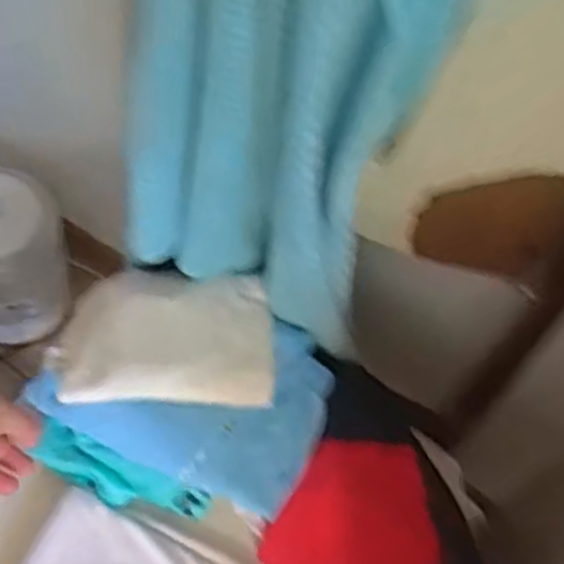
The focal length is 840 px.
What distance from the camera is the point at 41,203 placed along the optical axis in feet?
3.911

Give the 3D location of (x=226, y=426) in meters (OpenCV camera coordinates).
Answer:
(-0.052, 0.135, 0.789)

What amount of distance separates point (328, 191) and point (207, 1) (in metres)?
0.163

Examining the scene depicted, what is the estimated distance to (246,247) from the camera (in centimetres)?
78.7

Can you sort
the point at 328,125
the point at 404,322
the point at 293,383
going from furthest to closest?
the point at 404,322
the point at 293,383
the point at 328,125

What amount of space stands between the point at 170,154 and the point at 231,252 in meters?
0.121

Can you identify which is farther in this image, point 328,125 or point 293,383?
point 293,383

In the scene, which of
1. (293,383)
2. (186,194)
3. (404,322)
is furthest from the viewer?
(404,322)

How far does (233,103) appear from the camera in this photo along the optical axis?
644 millimetres

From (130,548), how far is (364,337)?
1.145ft

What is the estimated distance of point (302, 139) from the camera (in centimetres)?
58.9

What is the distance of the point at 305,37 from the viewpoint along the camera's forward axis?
55.2cm

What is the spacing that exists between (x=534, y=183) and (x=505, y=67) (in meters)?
0.096

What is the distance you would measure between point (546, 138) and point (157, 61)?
0.307 metres

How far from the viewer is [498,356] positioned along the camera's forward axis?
2.474ft

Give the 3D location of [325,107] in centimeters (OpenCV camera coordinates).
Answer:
(3.0, -11.9, 56.9)

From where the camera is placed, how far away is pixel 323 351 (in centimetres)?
82.9

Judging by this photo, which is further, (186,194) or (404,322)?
(404,322)

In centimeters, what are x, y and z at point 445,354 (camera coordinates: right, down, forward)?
(18.0, 8.0, 93.7)

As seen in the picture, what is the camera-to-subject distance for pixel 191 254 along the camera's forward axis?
79.4 cm

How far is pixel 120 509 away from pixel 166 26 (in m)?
0.448

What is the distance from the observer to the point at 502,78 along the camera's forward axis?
56.7 cm

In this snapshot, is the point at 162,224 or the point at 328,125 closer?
the point at 328,125
